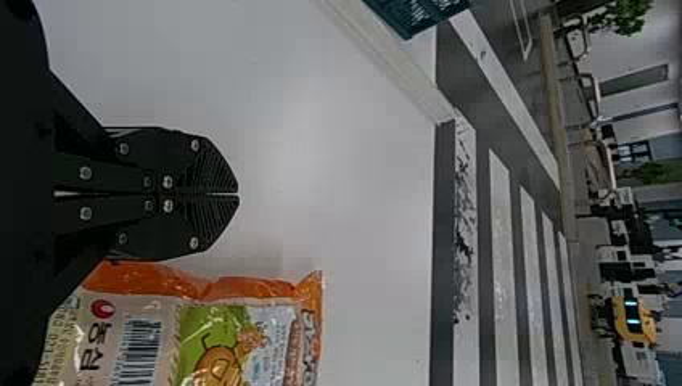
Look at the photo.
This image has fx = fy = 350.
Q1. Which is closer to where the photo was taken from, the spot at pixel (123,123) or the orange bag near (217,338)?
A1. the orange bag near (217,338)

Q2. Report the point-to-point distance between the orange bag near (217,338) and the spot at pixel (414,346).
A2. 348 mm

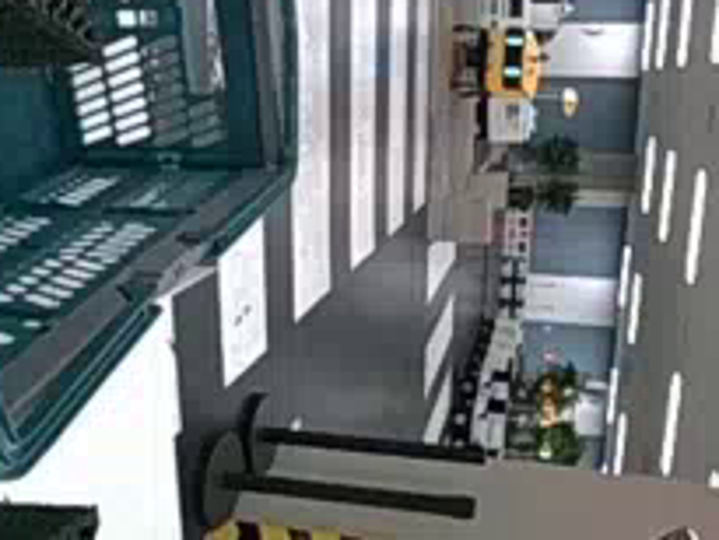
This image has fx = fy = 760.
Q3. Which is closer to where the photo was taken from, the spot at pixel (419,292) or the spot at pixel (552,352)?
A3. the spot at pixel (419,292)

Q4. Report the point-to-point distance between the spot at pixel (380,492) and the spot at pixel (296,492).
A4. 278 mm

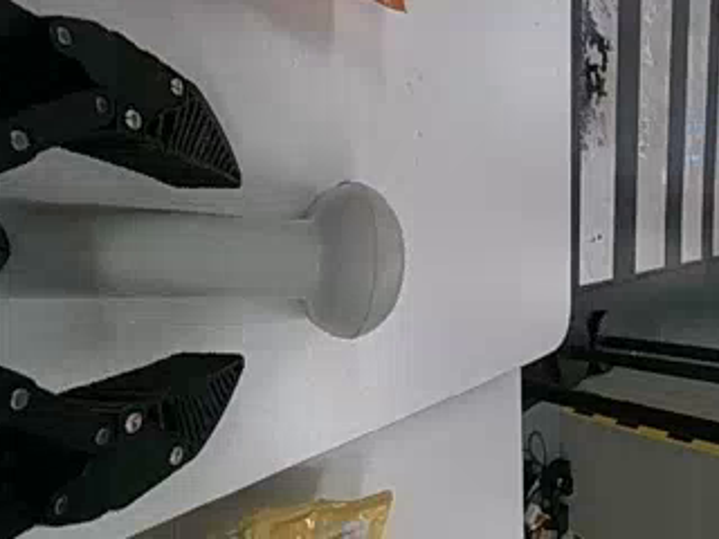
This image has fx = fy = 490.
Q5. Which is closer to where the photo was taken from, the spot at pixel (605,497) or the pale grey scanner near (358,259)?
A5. the pale grey scanner near (358,259)

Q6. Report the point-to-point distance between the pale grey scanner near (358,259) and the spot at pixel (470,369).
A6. 187 mm

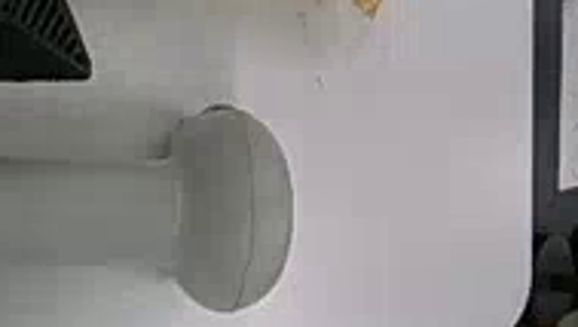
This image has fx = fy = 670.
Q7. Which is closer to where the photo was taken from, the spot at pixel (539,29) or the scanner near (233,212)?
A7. the scanner near (233,212)

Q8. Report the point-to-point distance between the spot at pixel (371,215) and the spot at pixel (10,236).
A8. 201 mm

